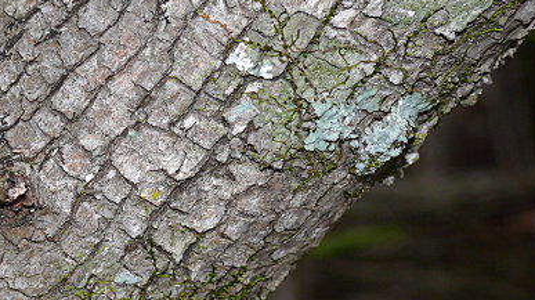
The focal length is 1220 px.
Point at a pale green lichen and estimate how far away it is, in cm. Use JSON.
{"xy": [373, 136], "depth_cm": 32.1}
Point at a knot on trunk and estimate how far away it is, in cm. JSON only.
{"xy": [11, 185], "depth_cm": 32.4}
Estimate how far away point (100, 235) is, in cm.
32.7
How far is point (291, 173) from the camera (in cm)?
32.2
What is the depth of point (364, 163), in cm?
32.6
